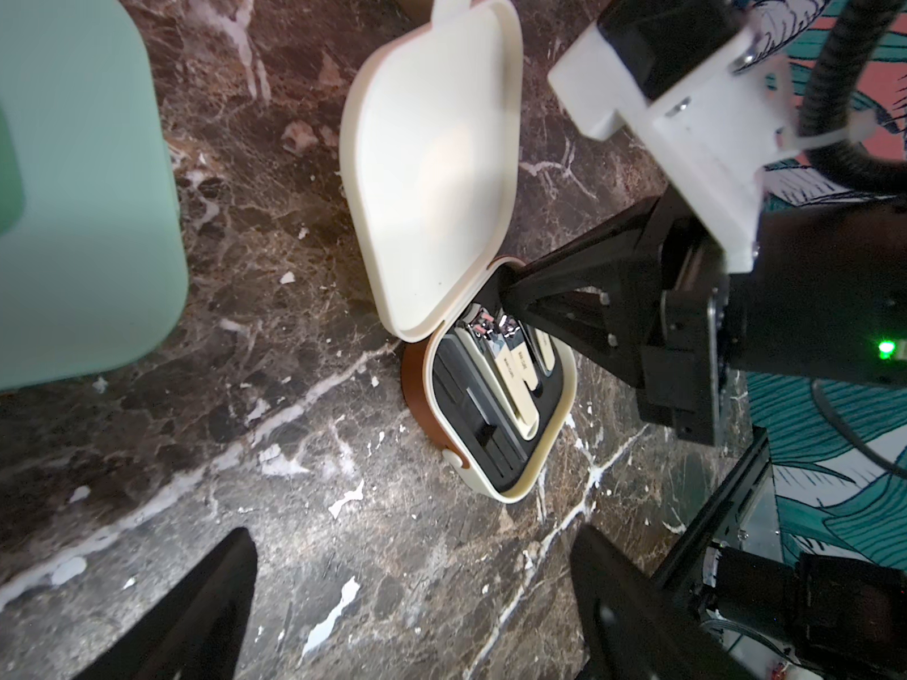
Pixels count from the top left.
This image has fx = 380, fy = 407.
A vertical line starts at the photo's centre and slides sideways. To cross the closed mint green case at <22, 205> before reaching a side edge, which way should it slide, right or left?
Answer:
Left
Would a gripper entering from the right border of the photo reach the closed mint green case at <22, 205> sooner than one entering from the left border?
Answer:
No
